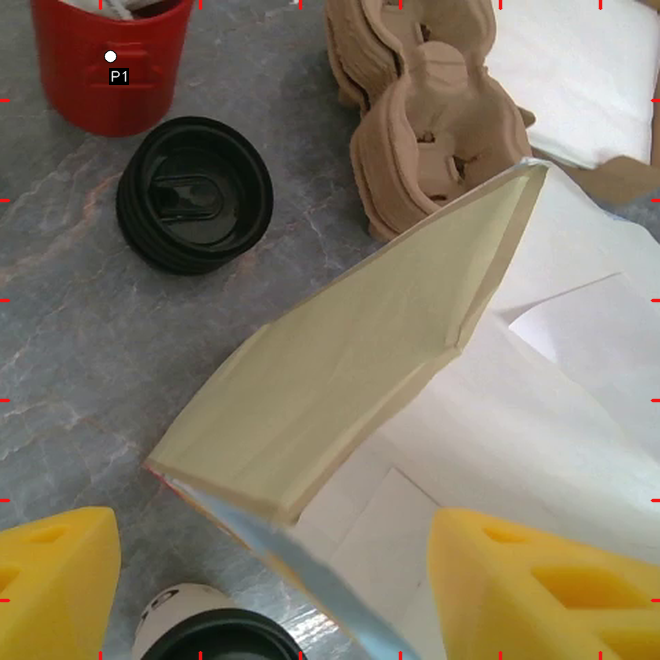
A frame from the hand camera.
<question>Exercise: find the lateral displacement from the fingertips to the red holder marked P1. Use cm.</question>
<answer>left by 8.9 cm</answer>
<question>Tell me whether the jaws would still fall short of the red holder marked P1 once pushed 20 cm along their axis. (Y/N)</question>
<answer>Y</answer>
